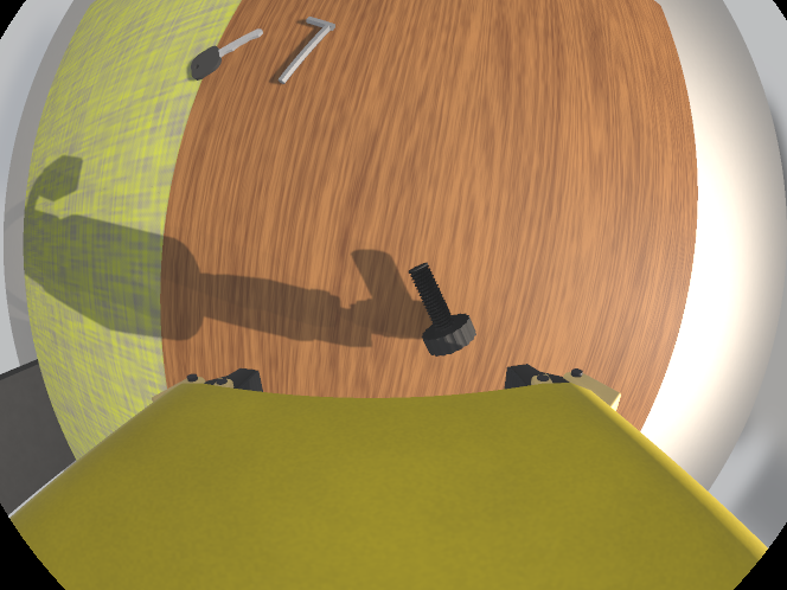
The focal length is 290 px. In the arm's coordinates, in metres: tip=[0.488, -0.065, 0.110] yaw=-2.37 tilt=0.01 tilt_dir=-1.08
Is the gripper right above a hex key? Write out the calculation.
Hex key: at (308, 46)
Where the gripper would land: (383, 357)
Error right in the image ~ -0.038 m
Error up in the image ~ 0.171 m
Image right, in the arm's axes = (cos(yaw), sin(yaw)) = (cos(-2.37), sin(-2.37)) = (-0.717, -0.697)
Image up, in the arm's axes = (-sin(yaw), cos(yaw)) = (0.697, -0.717)
Move = error right * image right + error up * image up = -0.038 * (-0.717, -0.697) + 0.171 * (0.697, -0.717) = (0.146, -0.096) m
Goal = tip + move = (0.488, -0.065) + (0.146, -0.096) = (0.634, -0.161) m
Length of the move = sqrt(0.146**2 + (-0.096)**2) = 0.175 m
Lined up (within 0.02 m)? 0.175 >= 0.02, so no
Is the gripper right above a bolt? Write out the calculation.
Bolt: at (446, 327)
Where the gripper would land: (383, 357)
Error right in the image ~ 0.029 m
Error up in the image ~ 0.019 m
Image right, in the arm's axes = (cos(yaw), sin(yaw)) = (cos(-2.37), sin(-2.37)) = (-0.717, -0.697)
Image up, in the arm's axes = (-sin(yaw), cos(yaw)) = (0.697, -0.717)
Move = error right * image right + error up * image up = 0.029 * (-0.717, -0.697) + 0.019 * (0.697, -0.717) = (-0.008, -0.034) m
Goal = tip + move = (0.488, -0.065) + (-0.008, -0.034) = (0.480, -0.099) m
Length of the move = sqrt((-0.008)**2 + (-0.034)**2) = 0.035 m
Lined up (within 0.02 m)? 0.035 >= 0.02, so no
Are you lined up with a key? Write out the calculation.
Key: at (215, 56)
Where the gripper would land: (383, 357)
Error right in the image ~ -0.105 m
Error up in the image ~ 0.185 m
Image right, in the arm's axes = (cos(yaw), sin(yaw)) = (cos(-2.37), sin(-2.37)) = (-0.717, -0.697)
Image up, in the arm's axes = (-sin(yaw), cos(yaw)) = (0.697, -0.717)
Move = error right * image right + error up * image up = -0.105 * (-0.717, -0.697) + 0.185 * (0.697, -0.717) = (0.204, -0.059) m
Goal = tip + move = (0.488, -0.065) + (0.204, -0.059) = (0.692, -0.124) m
Length of the move = sqrt(0.204**2 + (-0.059)**2) = 0.212 m
Lined up (within 0.02 m)? 0.212 >= 0.02, so no
